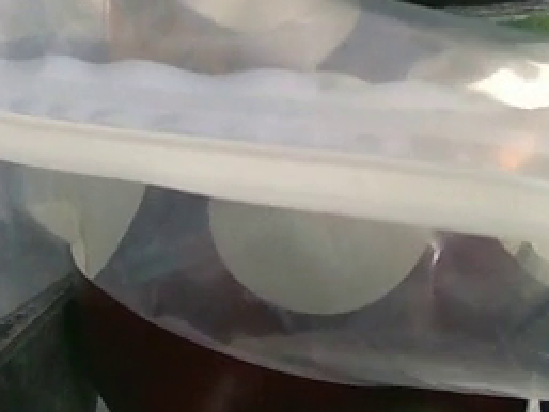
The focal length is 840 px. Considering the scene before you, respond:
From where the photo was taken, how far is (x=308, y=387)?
11.8 cm

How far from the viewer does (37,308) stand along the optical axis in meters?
0.126

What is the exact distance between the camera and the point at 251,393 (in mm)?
119

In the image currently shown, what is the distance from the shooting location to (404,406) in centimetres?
11.8

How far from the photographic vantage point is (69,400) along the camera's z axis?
0.417 ft

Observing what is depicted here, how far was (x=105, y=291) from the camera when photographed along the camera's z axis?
126 mm

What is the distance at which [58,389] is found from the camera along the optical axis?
0.123 m

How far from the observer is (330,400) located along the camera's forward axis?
118mm

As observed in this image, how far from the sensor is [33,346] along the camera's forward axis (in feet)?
0.369
